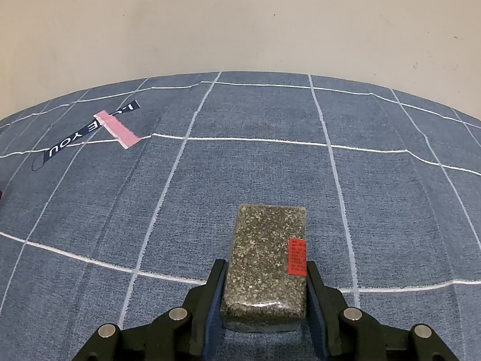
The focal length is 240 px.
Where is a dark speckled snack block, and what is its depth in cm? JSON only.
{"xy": [264, 299], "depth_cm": 9.3}
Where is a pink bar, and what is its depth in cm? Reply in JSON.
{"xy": [115, 128], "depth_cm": 22.0}
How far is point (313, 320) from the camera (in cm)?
8.3
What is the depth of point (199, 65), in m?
0.302
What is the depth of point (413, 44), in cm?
24.0
